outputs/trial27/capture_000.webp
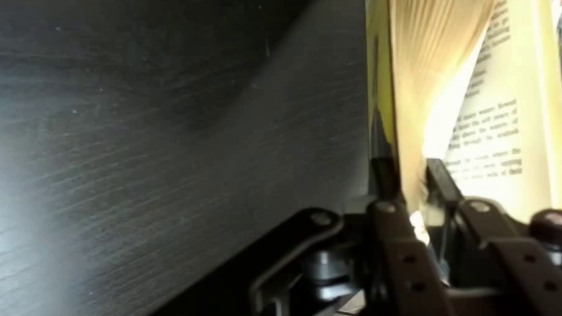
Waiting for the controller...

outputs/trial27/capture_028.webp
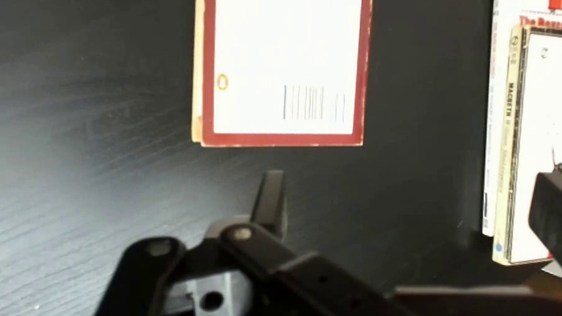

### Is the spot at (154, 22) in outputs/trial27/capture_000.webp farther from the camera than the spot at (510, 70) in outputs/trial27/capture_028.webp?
no

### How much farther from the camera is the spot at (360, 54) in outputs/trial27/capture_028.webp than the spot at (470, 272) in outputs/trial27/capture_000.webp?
0.176 m

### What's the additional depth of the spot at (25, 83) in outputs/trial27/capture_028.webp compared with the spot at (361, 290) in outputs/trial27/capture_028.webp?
approx. 0.149 m

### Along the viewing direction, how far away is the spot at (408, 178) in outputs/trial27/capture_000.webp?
approx. 0.146 m

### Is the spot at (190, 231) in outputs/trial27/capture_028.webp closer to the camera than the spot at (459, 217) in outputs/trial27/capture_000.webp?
no

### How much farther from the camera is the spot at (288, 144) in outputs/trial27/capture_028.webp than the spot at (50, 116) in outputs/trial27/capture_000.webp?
0.104 m

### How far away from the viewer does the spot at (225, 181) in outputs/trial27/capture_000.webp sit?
approx. 0.258 m

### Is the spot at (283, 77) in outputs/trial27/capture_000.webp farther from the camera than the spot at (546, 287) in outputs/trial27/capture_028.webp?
no

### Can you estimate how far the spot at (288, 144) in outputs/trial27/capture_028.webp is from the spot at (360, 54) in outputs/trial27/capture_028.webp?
approx. 0.075 m

